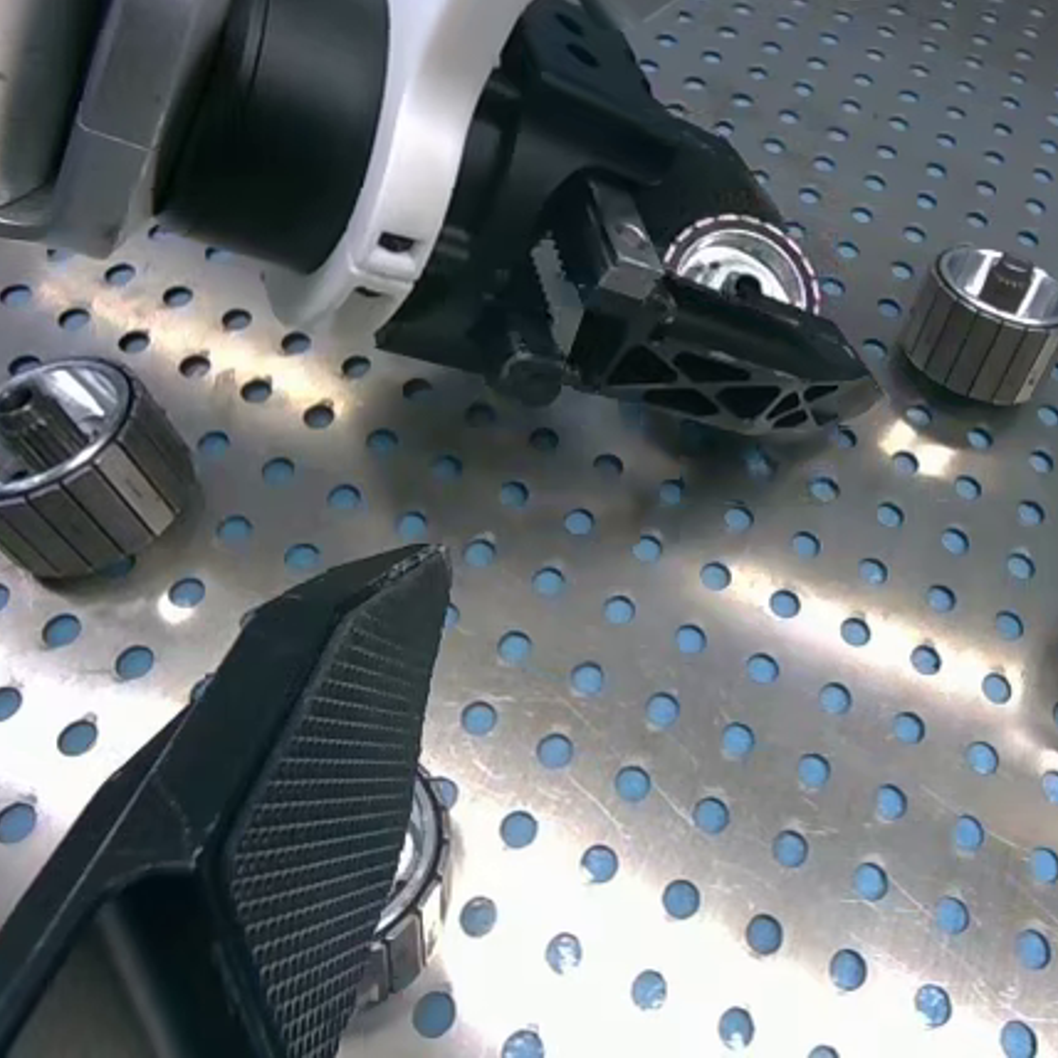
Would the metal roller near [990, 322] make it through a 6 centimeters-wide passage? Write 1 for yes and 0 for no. 1
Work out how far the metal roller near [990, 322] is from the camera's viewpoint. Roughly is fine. Approx. 23 centimeters.
